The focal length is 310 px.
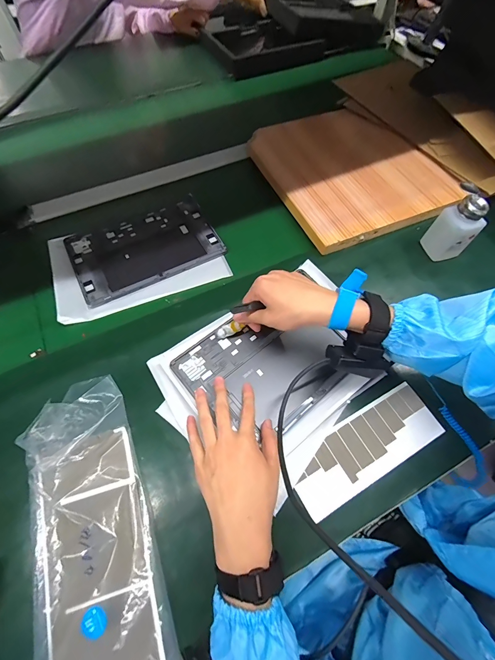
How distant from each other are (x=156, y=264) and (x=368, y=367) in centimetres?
39.1

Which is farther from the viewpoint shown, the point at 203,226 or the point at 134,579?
the point at 203,226

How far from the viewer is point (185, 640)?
31.9 centimetres

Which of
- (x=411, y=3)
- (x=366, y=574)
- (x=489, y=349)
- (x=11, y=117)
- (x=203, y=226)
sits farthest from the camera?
(x=411, y=3)

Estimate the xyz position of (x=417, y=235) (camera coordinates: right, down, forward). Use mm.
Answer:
(317, -175, 570)

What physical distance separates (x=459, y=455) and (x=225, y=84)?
1.037 m

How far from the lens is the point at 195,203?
2.015 ft

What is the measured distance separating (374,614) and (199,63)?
57.02 inches

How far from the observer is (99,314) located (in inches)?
19.40

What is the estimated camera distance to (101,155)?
1241 mm

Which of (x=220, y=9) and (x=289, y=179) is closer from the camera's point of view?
(x=289, y=179)

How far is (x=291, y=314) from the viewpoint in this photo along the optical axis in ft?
1.162

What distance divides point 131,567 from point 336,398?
30.9cm

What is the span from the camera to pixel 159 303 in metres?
0.507

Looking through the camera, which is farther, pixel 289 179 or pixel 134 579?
pixel 289 179

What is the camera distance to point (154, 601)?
1.072 feet

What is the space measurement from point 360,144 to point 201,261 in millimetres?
455

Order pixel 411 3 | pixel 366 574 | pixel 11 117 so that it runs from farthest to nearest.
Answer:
pixel 411 3
pixel 11 117
pixel 366 574

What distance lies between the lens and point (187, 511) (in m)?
0.370

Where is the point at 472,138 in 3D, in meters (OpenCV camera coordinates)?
(0.420, -0.357, 0.572)

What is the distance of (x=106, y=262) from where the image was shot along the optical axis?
545 millimetres

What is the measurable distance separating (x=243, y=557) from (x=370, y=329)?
0.257m

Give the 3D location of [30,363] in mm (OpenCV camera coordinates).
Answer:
(-321, 49, 454)
